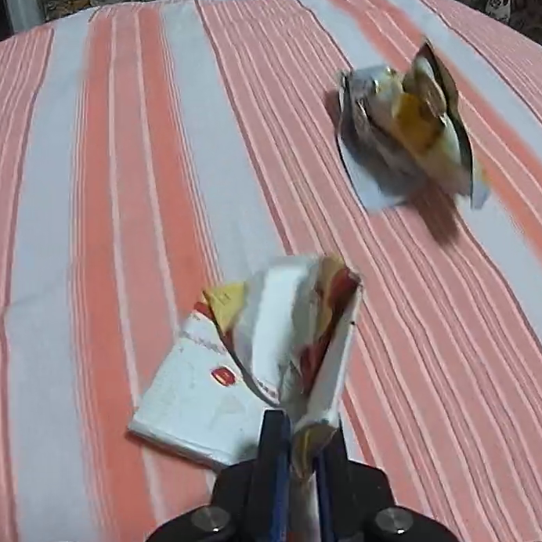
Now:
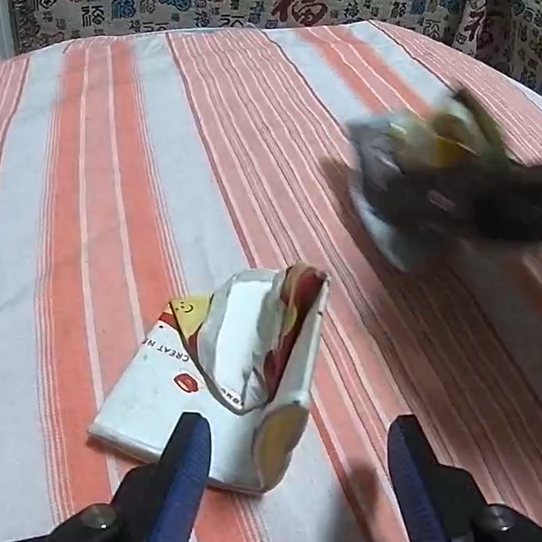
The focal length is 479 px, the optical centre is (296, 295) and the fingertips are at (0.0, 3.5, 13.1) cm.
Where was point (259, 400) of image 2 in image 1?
[296, 393]
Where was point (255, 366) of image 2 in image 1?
[291, 359]
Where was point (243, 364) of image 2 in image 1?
[279, 356]
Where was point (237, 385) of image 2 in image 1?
[274, 378]
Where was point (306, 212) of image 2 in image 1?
[342, 193]
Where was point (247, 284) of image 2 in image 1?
[282, 273]
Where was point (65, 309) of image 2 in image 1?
[99, 298]
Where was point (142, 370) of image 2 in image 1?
[179, 363]
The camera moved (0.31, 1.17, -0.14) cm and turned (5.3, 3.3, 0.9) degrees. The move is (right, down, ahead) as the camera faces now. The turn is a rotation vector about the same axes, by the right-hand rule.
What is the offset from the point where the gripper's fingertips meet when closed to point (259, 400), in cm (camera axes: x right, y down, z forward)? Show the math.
In image 1: (296, 393)
Lens distortion: small
Without the rotation = (296, 393) rotated by (-5.3, -3.3, -0.9) degrees = (270, 441)
Shift in y = 441 - 400 = 41 px
Pixels from centre = 441 - 295 = 146 px
Depth = (focal length × move down - pixels from centre × move ahead) / shift = (479 × 1.17 - 146 × (-0.14)) / 41 = (560.43 - (-20.44)) / 41 = 580.87 / 41 = 14.2 cm
Right of the camera = (x - centre x) × depth / focal length = (259 - 296) × 14.2 / 479 = -1.1 cm
Down from the camera = (y - centre y) × depth / focal length = (400 - 295) × 14.2 / 479 = 3.1 cm
From the fingertips = (right, down, depth) - fingertips = (-1.1, 3.1, 14.2) - (0.0, 3.5, 13.1) = (-1.1, -0.4, 1.1) cm
Between the fingers? maybe
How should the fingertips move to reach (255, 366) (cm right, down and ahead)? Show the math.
In image 1: (291, 359)
Lens distortion: small
Without the rotation = (291, 359) rotated by (-5.3, -3.3, -0.9) degrees = (264, 405)
Shift in y = 405 - 366 = 39 px
Pixels from centre = 405 - 295 = 110 px
Depth = (focal length × move down - pixels from centre × move ahead) / shift = (479 × 1.17 - 110 × (-0.14)) / 39 = (560.43 - (-15.4)) / 39 = 575.83 / 39 = 14.8 cm
Right of the camera = (x - centre x) × depth / focal length = (255 - 296) × 14.8 / 479 = -1.3 cm
Down from the camera = (y - centre y) × depth / focal length = (366 - 295) × 14.8 / 479 = 2.2 cm
From the fingertips = (right, down, depth) - fingertips = (-1.3, 2.2, 14.8) - (0.0, 3.5, 13.1) = (-1.3, -1.3, 1.7) cm
Between the fingers? no
